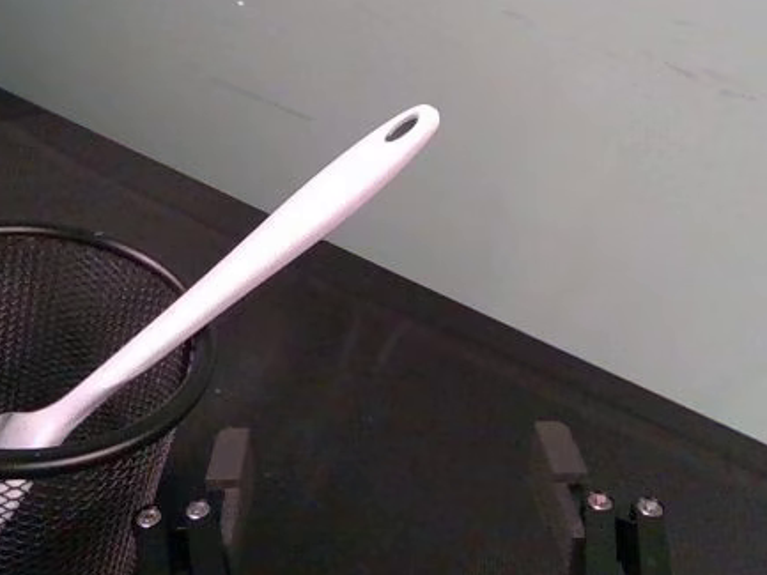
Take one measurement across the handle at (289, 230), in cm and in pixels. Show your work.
True size ≈ 13.3 cm
Opposite edges: (65, 415), (434, 112)
Apparent size = √((434 - 65)² + (415 - 112)²) = 477 px
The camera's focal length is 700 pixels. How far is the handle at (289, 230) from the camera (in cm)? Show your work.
Distance from the camera = focal length · true size / apparent size = 700 · 13.3 / 477 = 19.5 cm
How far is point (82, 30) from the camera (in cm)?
80.1
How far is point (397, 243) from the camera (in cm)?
77.7
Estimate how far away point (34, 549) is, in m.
0.160
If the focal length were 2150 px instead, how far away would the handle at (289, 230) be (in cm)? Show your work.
Distance from the camera = focal length · true size / apparent size = 2150 · 13.3 / 477 = 59.9 cm
